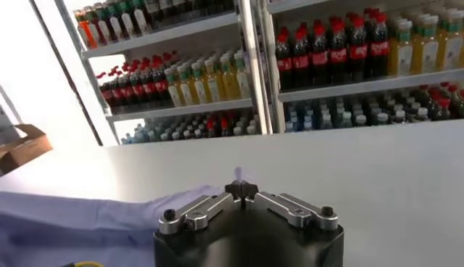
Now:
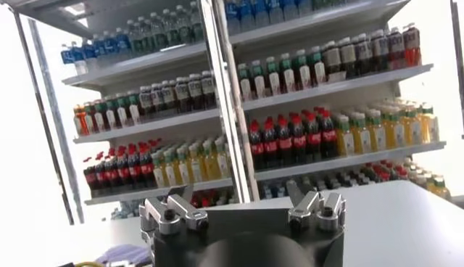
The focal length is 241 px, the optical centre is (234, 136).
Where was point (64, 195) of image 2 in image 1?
[85, 110]
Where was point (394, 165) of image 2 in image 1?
[459, 88]
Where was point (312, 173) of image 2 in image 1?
[347, 95]
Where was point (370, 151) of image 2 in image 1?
[432, 70]
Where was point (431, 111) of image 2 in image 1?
out of view
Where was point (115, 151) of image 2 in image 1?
[129, 66]
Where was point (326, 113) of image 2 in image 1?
[381, 17]
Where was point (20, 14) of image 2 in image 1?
out of view
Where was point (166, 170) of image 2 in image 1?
[181, 88]
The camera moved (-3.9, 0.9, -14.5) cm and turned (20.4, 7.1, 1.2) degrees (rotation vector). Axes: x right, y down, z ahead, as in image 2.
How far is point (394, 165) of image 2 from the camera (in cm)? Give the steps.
Same point in image 1: (459, 88)
Lens distortion: small
With the camera's turn undone = (459, 88) rotated by (-20.4, -7.1, -1.2) degrees = (407, 171)
Shift in x = 407 - 394 = 13 px
Pixels from centre = 407 - 234 = 173 px
Depth = (focal length × move right - pixels from centre × move ahead) / shift = (241 × (-3.9) - 173 × (-14.5)) / 13 = (-939.9 - (-2508.5)) / 13 = 1568.6 / 13 = 120.7 cm
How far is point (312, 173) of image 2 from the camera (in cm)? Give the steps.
Same point in image 1: (347, 95)
Lens distortion: small
With the camera's turn undone = (347, 95) rotated by (-20.4, -7.1, -1.2) degrees = (312, 180)
Shift in y = 180 - 173 = 7 px, too small to triangulate
Depth ≈ 135.0 cm
